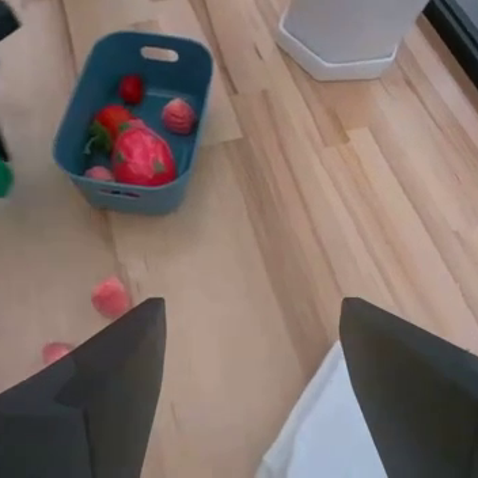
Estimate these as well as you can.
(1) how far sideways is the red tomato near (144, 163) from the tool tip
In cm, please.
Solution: It comes to 6.7 cm left.
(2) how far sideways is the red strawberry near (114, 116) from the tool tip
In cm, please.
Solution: It comes to 9.7 cm left.
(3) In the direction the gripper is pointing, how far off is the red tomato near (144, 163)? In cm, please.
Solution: About 23.8 cm.
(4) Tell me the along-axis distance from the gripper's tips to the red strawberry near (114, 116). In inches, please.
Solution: 11.2 in along the approach axis.
